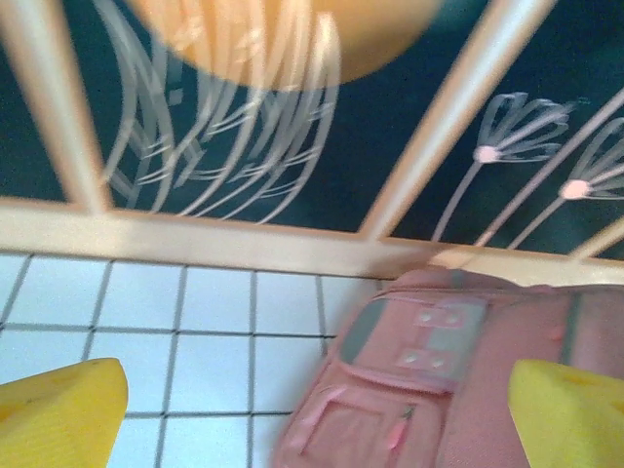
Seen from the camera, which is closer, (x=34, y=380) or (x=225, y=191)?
(x=34, y=380)

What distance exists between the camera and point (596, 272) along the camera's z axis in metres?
0.658

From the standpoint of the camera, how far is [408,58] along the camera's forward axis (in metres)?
0.321

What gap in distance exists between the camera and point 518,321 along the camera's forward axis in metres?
0.414

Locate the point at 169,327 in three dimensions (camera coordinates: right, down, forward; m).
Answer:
(-0.184, 0.119, 0.502)

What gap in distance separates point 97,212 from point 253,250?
19.9cm

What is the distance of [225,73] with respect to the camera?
0.321m

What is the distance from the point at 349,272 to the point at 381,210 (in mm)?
150

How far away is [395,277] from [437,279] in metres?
0.077

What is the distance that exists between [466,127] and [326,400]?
0.337m

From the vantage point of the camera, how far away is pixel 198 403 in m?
0.460

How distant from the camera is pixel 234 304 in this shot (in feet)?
1.776

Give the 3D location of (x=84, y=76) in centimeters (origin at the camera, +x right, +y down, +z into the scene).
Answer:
(-18.6, -13.2, 31.5)

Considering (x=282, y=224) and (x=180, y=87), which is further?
(x=282, y=224)

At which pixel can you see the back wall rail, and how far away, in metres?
(195, 240), 0.511 metres

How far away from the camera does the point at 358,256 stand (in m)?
0.570

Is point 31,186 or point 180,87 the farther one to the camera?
point 31,186

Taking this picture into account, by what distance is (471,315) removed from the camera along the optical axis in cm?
51.6
